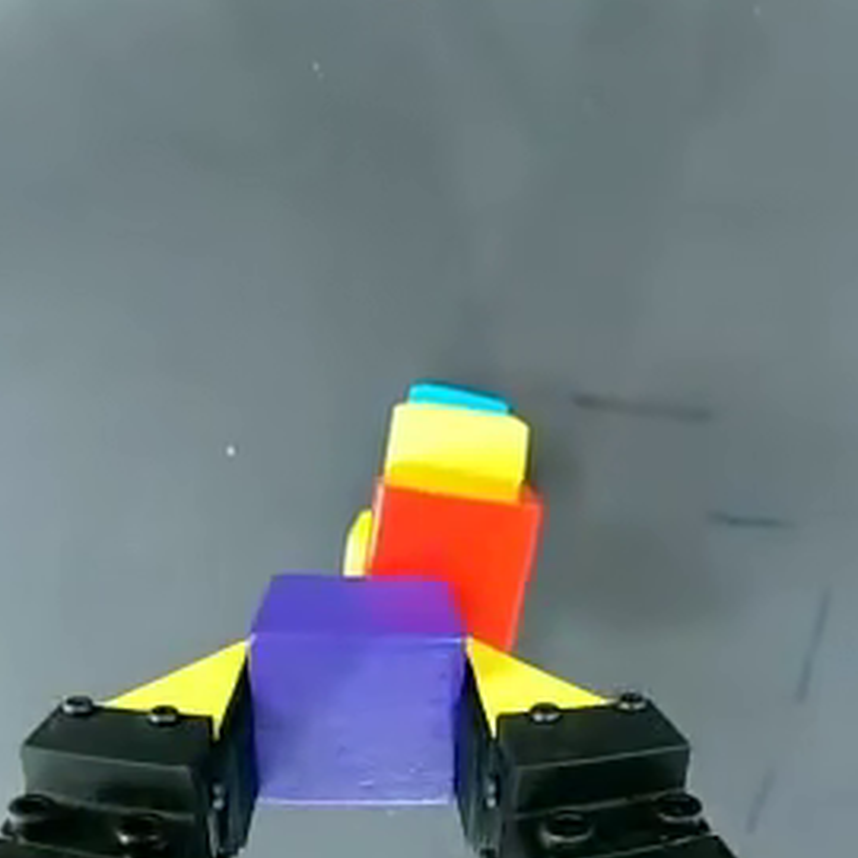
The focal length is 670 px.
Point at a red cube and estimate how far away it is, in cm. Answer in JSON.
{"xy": [456, 560], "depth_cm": 11.8}
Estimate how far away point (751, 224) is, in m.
0.22
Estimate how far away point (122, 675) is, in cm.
25.5
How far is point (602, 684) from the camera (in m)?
0.23
